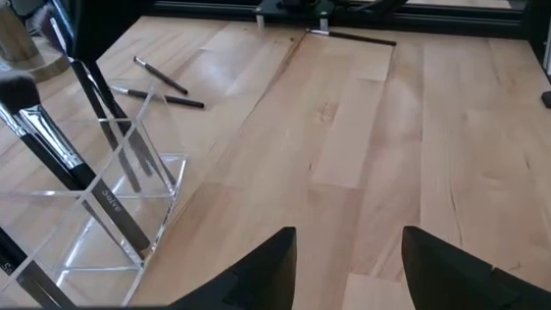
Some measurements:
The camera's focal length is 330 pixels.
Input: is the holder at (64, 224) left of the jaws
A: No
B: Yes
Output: B: Yes
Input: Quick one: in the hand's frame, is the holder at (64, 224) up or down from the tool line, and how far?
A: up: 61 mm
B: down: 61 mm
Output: B: down: 61 mm
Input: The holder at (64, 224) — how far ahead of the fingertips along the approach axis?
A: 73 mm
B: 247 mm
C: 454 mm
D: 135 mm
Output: D: 135 mm
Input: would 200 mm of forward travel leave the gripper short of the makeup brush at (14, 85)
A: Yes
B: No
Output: B: No
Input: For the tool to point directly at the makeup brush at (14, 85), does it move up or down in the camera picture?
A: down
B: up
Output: B: up
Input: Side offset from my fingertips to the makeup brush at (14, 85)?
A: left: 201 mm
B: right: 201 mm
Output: A: left: 201 mm
